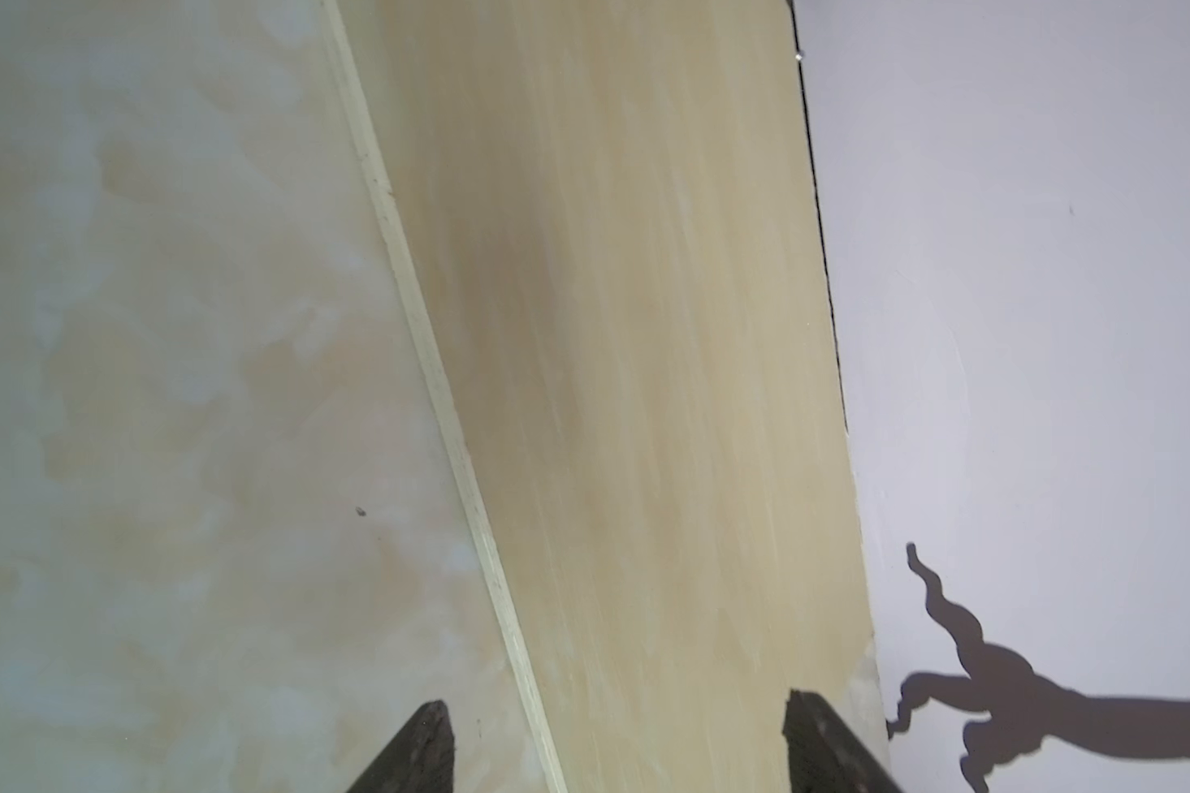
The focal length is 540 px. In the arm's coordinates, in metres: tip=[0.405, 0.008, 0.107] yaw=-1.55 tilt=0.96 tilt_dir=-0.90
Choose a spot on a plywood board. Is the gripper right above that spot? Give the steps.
Plywood board: pixel (584, 95)
Spot straight below the gripper: (376, 628)
Offset right in the picture: about 0.078 m
Offset up in the picture: about 0.181 m
Picture right, in the arm's axes = (cos(yaw), sin(yaw)) = (cos(-1.55), sin(-1.55)) = (0.021, -1.000)
Picture up, in the arm's axes = (-sin(yaw), cos(yaw)) = (1.000, 0.021)
Move = offset right * picture right + offset up * picture up = 0.078 * (0.021, -1.000) + 0.181 * (1.000, 0.021) = (0.183, -0.074) m
New position = tip + move = (0.405, 0.008) + (0.183, -0.074) = (0.588, -0.066) m
Distance to move = sqrt(0.183^2 + (-0.074)^2) = 0.197 m
Lined up (within 0.02 m)? 0.197 >= 0.02, so no
